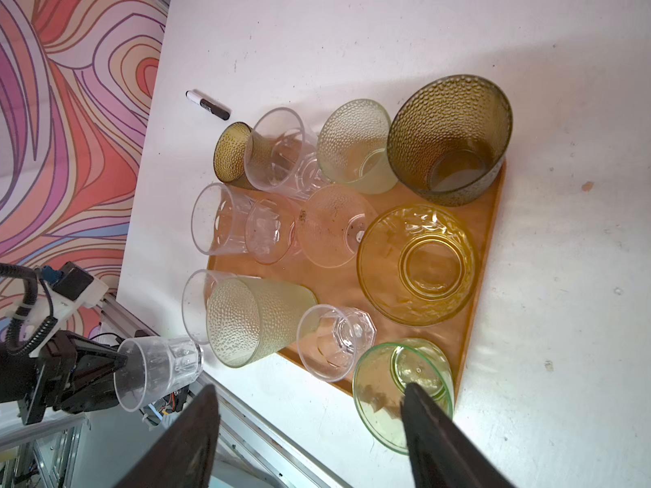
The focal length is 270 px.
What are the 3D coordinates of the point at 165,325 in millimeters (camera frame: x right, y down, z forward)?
(-315, 150, 514)

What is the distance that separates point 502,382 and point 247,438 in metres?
0.33

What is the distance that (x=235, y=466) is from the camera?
1.269 feet

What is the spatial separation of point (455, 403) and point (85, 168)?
2.673 ft

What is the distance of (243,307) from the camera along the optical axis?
24.9 cm

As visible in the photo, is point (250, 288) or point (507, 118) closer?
point (507, 118)

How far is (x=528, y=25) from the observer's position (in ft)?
0.86

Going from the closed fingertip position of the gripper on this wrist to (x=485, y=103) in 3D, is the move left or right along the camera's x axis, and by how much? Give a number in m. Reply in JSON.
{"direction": "right", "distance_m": 0.118}

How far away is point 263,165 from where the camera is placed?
0.32m

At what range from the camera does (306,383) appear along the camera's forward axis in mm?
342

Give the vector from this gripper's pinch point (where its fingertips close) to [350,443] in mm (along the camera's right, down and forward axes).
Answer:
(34, 157, 213)

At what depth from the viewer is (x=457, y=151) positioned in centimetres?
27.0

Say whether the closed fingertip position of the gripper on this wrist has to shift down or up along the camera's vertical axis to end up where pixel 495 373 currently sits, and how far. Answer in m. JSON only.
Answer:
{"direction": "down", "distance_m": 0.055}

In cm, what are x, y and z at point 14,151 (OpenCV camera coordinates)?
(-62.5, -17.4, 50.1)

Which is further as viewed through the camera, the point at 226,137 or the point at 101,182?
the point at 101,182

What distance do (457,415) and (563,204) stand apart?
0.628 ft

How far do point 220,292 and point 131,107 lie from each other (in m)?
0.65

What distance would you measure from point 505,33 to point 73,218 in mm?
833

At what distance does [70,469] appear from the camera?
2.190ft

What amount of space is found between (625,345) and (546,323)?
43 millimetres

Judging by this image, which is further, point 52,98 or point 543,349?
point 52,98

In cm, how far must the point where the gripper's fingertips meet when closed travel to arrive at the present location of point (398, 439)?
16.4

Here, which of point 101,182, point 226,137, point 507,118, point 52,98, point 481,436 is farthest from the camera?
point 101,182

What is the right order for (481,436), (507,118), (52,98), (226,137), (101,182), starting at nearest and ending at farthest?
1. (507,118)
2. (481,436)
3. (226,137)
4. (52,98)
5. (101,182)

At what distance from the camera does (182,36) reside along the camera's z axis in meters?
0.59

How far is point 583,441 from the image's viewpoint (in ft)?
0.71

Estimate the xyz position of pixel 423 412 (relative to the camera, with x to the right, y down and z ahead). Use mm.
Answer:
(27, 45, 80)
